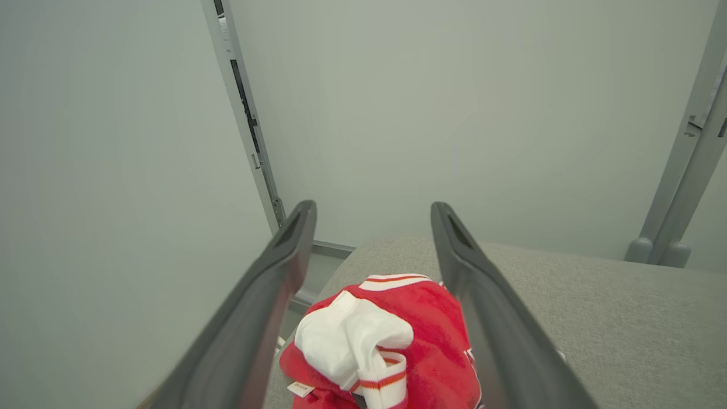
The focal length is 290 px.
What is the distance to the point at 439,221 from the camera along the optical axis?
0.096 meters

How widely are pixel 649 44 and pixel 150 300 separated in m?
0.922

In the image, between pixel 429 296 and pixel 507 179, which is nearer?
pixel 429 296

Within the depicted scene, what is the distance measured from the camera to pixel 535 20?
18.73 inches

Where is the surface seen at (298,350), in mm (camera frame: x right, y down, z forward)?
(-58, 129, 252)

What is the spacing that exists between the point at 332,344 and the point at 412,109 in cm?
54.6

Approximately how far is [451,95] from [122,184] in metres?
0.602

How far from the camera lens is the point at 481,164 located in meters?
0.633

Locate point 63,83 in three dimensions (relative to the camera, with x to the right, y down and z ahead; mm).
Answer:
(-367, -148, 319)

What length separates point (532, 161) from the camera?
587 mm

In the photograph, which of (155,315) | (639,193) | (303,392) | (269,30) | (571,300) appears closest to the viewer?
(303,392)

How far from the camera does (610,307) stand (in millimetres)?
305

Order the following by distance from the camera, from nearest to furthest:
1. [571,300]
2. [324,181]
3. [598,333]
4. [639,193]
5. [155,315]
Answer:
[598,333]
[571,300]
[155,315]
[639,193]
[324,181]

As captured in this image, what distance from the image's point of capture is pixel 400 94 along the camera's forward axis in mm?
628

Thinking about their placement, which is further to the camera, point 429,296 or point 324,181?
point 324,181

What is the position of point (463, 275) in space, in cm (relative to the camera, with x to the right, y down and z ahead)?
(2.7, 1.9, 7.8)

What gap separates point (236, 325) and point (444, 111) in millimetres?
626

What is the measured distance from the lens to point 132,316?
440 millimetres

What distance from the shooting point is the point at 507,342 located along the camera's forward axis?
6.0 cm

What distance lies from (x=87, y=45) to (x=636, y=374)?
2.282 ft

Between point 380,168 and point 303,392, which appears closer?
point 303,392

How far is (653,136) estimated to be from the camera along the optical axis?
486 millimetres

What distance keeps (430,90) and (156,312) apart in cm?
66.7
